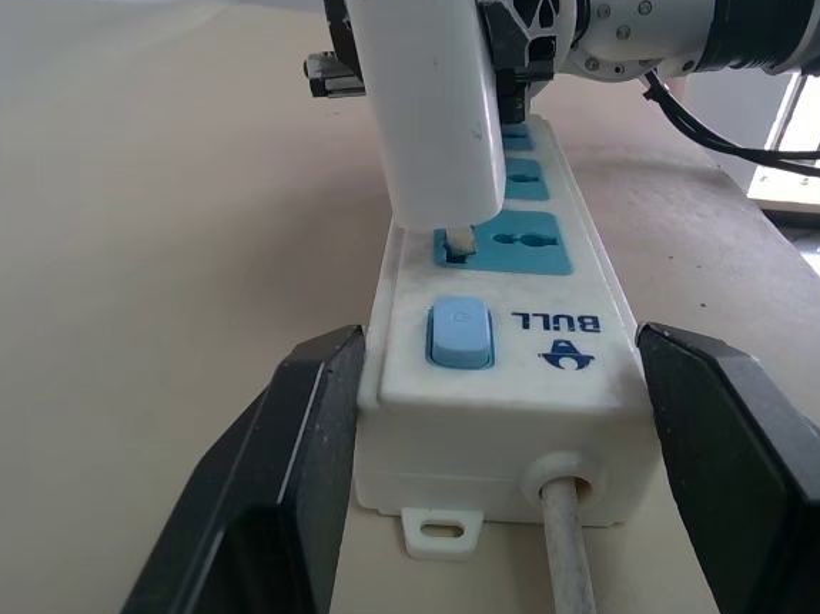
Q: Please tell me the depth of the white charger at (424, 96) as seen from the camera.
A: 3.7 in
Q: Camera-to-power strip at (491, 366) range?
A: 4.1 in
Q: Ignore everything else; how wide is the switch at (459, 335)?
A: 0.5 in
